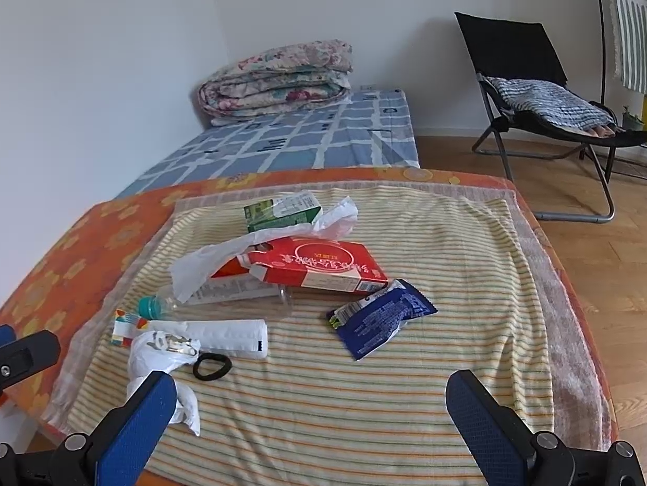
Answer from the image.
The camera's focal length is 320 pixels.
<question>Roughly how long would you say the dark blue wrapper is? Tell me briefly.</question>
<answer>Maybe 10 centimeters.</answer>
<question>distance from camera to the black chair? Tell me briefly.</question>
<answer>The depth is 101 centimeters.</answer>
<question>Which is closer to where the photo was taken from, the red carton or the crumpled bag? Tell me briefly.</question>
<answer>That's the crumpled bag.</answer>
